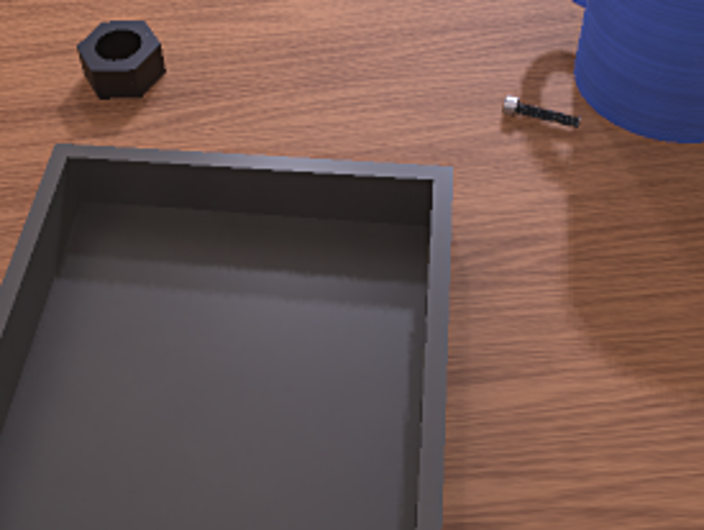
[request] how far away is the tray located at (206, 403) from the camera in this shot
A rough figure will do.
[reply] approximately 16 inches
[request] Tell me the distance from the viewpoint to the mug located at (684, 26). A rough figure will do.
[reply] approximately 17 inches
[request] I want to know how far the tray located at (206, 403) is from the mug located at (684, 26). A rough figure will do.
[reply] approximately 10 inches
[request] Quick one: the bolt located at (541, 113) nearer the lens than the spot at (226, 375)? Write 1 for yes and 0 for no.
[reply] 0
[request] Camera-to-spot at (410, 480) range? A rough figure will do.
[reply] approximately 15 inches
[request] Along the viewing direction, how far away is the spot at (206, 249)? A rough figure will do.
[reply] approximately 18 inches
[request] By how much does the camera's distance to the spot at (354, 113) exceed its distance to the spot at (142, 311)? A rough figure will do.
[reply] approximately 3 inches
